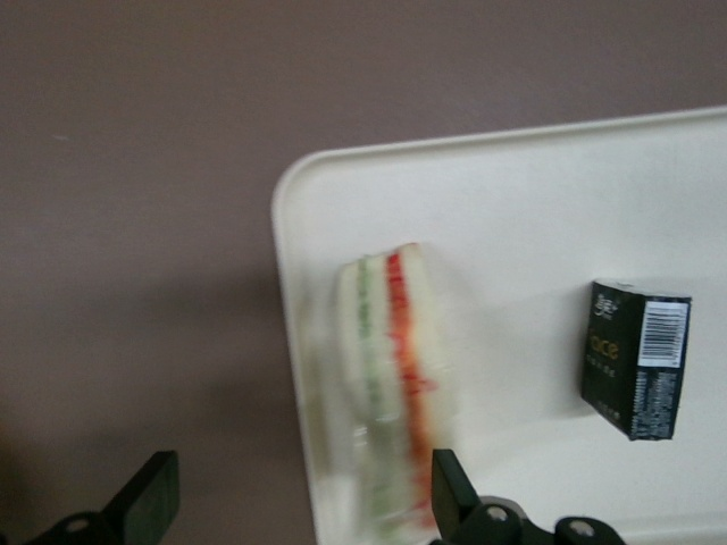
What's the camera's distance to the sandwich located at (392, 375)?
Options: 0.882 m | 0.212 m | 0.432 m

0.212 m

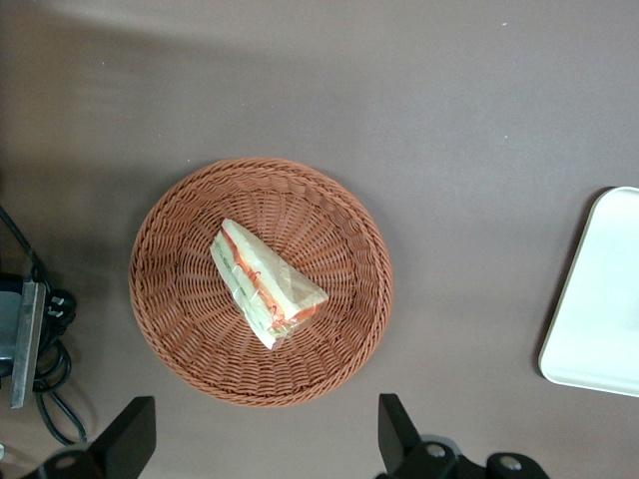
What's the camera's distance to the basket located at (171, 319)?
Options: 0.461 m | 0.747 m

0.461 m

